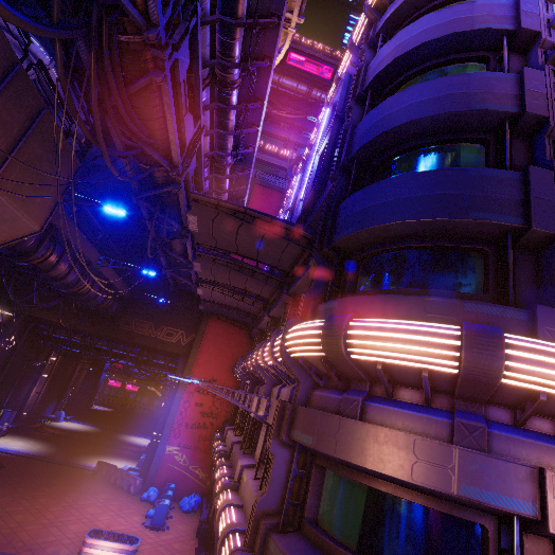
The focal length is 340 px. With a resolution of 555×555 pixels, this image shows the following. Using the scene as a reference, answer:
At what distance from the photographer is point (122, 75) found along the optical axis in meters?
8.50

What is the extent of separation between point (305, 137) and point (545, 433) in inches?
1759

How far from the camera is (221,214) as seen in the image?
36.1 ft

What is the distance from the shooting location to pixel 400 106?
8574 millimetres

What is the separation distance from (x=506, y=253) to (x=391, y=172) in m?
3.87

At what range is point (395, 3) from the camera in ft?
36.4

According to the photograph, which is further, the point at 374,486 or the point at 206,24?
the point at 206,24

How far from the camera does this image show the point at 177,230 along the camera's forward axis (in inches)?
695

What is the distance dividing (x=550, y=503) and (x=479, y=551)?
1410 millimetres

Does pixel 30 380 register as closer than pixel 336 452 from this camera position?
No

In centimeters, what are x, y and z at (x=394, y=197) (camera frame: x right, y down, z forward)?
(269, -184, 749)

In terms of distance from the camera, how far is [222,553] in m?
8.11

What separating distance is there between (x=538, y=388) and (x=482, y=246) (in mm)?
2978

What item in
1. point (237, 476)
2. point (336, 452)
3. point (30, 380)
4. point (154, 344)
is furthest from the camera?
point (30, 380)

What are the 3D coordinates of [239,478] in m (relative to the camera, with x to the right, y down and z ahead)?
(-1.22, 6.71, 12.05)

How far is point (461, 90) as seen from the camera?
7698mm

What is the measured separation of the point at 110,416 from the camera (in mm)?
52618

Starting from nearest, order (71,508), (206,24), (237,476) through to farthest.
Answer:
(206,24), (237,476), (71,508)

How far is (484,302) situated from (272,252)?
809 cm

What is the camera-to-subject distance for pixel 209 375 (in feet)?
88.7

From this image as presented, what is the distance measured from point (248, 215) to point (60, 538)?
1723 centimetres

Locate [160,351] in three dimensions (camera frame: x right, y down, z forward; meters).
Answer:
(-10.26, 6.39, 31.32)

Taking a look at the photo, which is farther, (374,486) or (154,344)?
(154,344)
